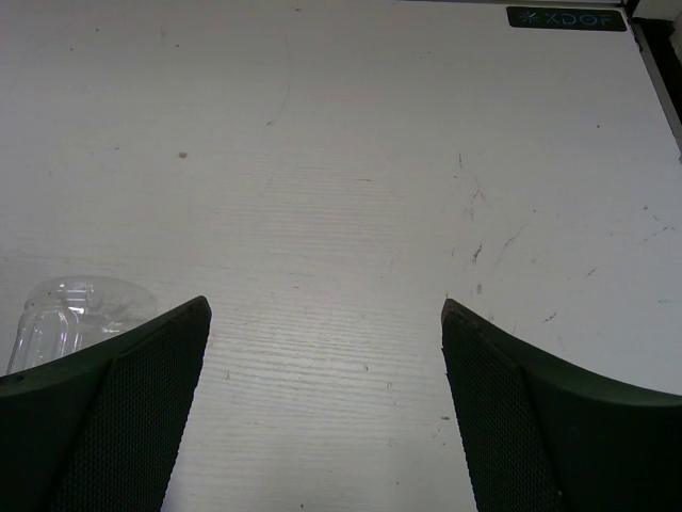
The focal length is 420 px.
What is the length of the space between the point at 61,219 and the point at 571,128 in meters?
0.40

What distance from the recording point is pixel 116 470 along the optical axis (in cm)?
8.9

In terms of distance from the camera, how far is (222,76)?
14.53 inches

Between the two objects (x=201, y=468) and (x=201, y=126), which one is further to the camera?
(x=201, y=126)

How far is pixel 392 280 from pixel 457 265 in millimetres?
45

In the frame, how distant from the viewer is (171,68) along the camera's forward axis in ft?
1.23

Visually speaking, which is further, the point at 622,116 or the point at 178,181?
the point at 622,116

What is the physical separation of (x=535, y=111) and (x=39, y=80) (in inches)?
17.15

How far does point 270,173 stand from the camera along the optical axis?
1.040 ft

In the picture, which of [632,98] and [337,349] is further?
[632,98]

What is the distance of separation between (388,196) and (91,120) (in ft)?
0.85

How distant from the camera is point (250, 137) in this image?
13.16 inches

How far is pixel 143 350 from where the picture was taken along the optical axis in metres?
0.10

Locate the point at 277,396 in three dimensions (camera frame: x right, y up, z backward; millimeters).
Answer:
(-37, -77, -240)

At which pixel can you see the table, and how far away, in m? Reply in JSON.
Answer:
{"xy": [374, 160], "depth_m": 0.322}

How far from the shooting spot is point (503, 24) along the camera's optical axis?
0.40 metres

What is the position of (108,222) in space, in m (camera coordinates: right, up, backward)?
(-0.167, 0.029, -0.297)

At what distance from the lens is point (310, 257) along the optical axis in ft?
0.93
